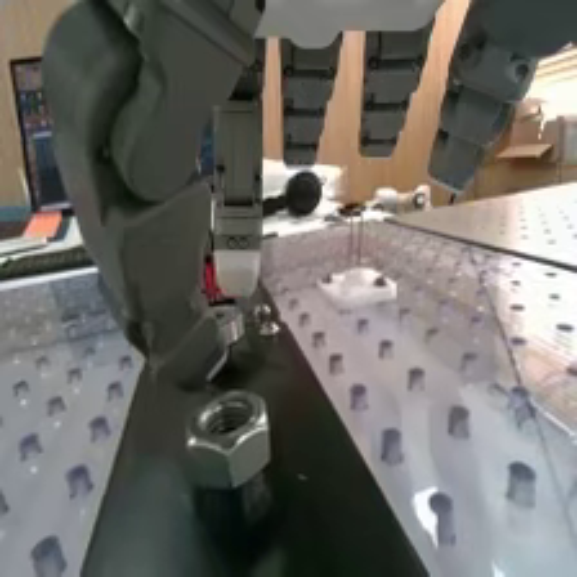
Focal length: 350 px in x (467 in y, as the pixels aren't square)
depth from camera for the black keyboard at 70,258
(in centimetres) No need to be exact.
81 centimetres
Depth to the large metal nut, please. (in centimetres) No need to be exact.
8 centimetres
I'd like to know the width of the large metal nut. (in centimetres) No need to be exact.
2 centimetres
